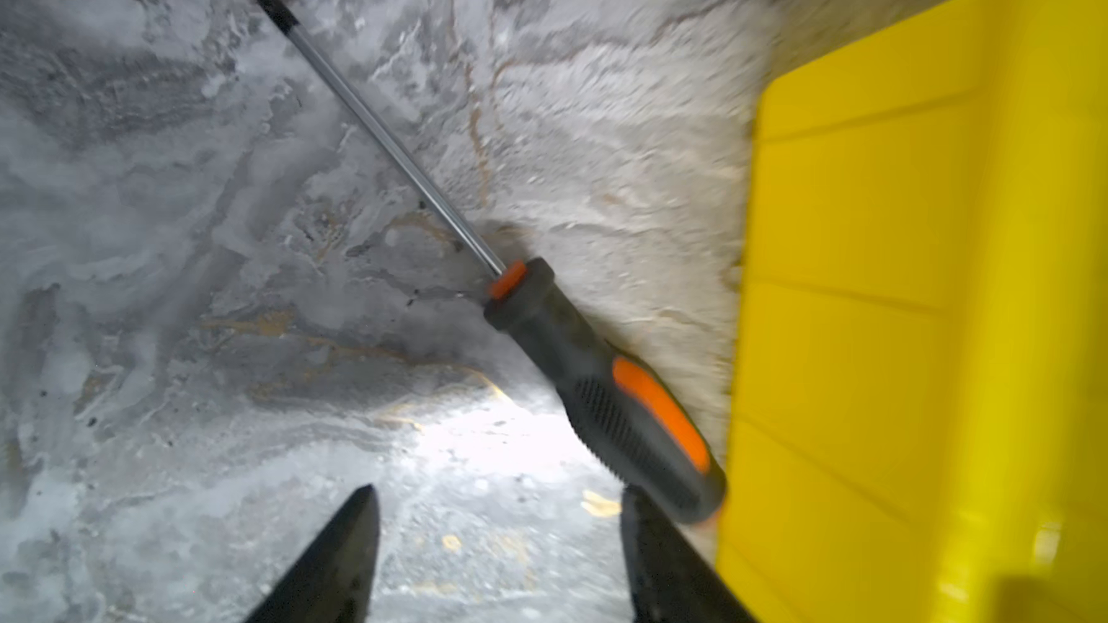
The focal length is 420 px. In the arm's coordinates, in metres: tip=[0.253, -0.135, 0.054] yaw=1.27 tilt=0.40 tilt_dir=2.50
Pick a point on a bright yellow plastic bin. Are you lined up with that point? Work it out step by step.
Bright yellow plastic bin: at (916, 524)
Going straight down, the gripper lands at: (481, 427)
Error right in the image ≈ 0.090 m
Error up in the image ≈ 0.000 m
Image right, in the arm's axes = (cos(yaw), sin(yaw)) = (cos(1.27), sin(1.27)) = (0.296, 0.955)
Image up, in the arm's axes = (-sin(yaw), cos(yaw)) = (-0.955, 0.296)
Move = error right × image right + error up × image up = 0.090 × (0.296, 0.955) + 0.000 × (-0.955, 0.296) = (0.027, 0.086) m
New position = tip + move = (0.253, -0.135) + (0.027, 0.086) = (0.280, -0.049) m
Length of the move = √(0.027² + 0.086²) = 0.090 m
Lined up (within 0.02 m)? 0.090 ≥ 0.02, so no
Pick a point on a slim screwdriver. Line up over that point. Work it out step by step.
Slim screwdriver: at (630, 421)
Going straight down, the gripper lands at: (481, 427)
Error right in the image ≈ 0.044 m
Error up in the image ≈ 0.007 m
Image right, in the arm's axes = (cos(yaw), sin(yaw)) = (cos(1.27), sin(1.27)) = (0.296, 0.955)
Image up, in the arm's axes = (-sin(yaw), cos(yaw)) = (-0.955, 0.296)
Move = error right × image right + error up × image up = 0.044 × (0.296, 0.955) + 0.007 × (-0.955, 0.296) = (0.006, 0.044) m
New position = tip + move = (0.253, -0.135) + (0.006, 0.044) = (0.259, -0.091) m
Length of the move = √(0.006² + 0.044²) = 0.044 m
Already lined up (within 0.02 m)? 0.044 ≥ 0.02, so no
